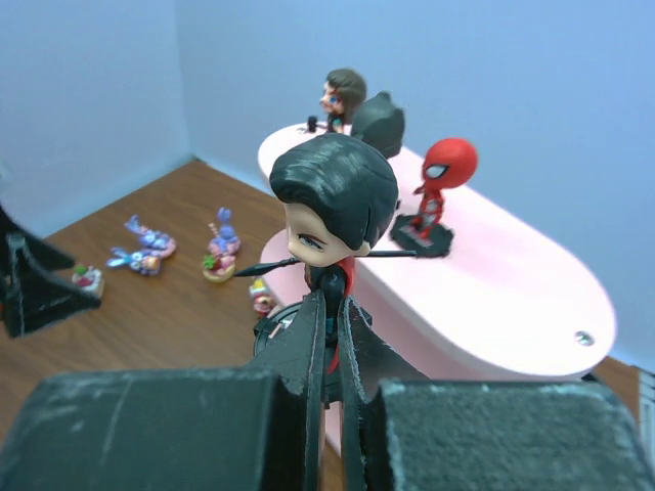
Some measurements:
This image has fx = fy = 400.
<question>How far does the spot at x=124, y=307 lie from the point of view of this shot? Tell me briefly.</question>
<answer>Maybe 27.6 inches.</answer>
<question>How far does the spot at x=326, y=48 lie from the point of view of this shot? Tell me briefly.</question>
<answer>Maybe 29.3 inches.</answer>
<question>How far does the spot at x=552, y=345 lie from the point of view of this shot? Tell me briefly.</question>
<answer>Maybe 11.5 inches.</answer>
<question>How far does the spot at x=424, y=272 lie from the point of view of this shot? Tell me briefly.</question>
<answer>Maybe 13.0 inches.</answer>
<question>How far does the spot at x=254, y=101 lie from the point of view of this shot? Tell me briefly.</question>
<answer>Maybe 35.3 inches.</answer>
